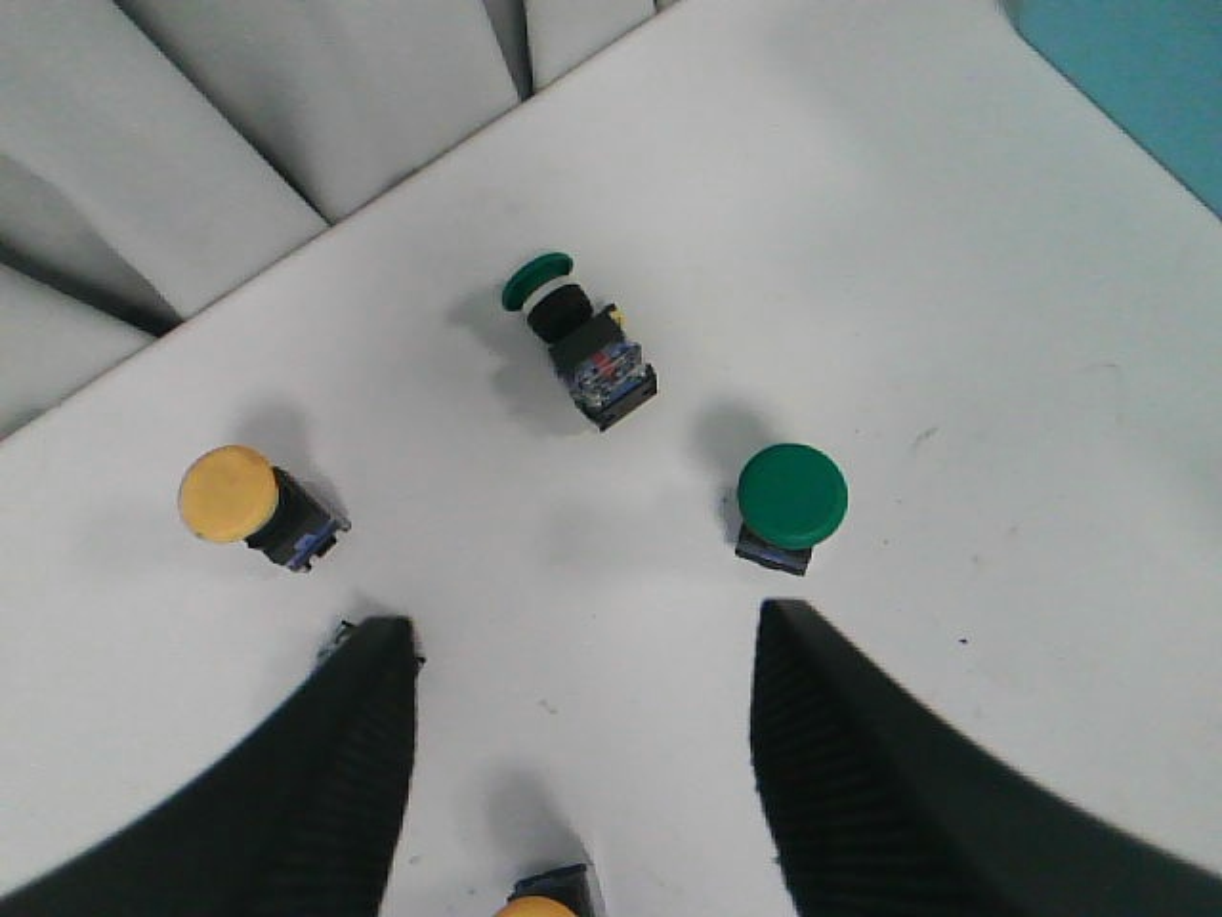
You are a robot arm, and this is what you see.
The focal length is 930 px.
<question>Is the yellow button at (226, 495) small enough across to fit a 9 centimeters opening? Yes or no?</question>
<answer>Yes.</answer>
